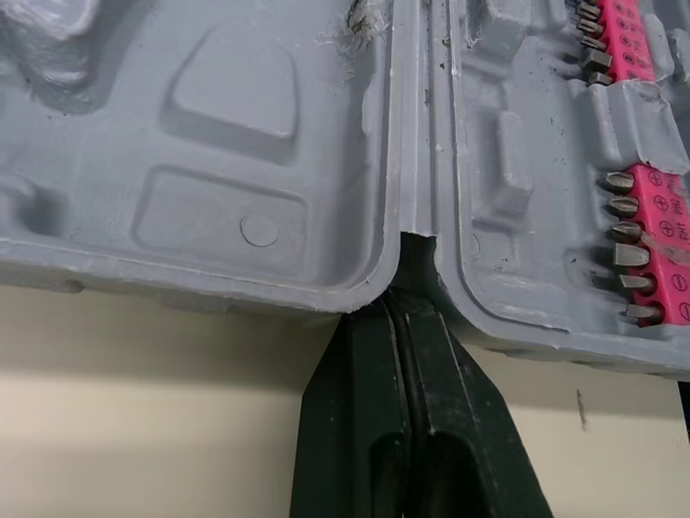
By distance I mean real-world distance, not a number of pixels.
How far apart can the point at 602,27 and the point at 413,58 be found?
0.306 ft

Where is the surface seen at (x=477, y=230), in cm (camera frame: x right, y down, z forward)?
(3.3, -0.8, 10.9)

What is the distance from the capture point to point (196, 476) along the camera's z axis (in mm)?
85

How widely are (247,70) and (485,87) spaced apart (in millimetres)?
71

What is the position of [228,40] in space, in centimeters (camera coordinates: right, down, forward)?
(-2.9, -5.4, 10.4)

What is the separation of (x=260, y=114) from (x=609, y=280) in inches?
4.10

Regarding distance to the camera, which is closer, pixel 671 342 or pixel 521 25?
pixel 671 342

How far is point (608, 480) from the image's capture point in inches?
4.37

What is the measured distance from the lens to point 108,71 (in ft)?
0.292

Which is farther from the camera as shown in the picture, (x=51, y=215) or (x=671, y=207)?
(x=671, y=207)

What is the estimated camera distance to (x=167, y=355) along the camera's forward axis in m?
0.089

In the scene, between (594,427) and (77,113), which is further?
(594,427)

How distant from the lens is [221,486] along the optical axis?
8.5cm

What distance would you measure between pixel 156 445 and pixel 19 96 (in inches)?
2.89

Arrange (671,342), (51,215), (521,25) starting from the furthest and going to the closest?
(521,25) → (671,342) → (51,215)

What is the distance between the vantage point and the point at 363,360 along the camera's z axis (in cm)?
6.5

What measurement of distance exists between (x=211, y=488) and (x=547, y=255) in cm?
10.0

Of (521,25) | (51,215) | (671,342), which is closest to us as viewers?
(51,215)

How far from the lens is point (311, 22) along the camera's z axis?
11.4 centimetres

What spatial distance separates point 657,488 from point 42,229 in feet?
0.516

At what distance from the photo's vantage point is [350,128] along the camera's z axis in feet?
0.334

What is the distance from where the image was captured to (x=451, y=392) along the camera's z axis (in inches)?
2.41

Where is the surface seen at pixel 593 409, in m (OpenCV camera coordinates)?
(0.067, 0.040, 0.116)
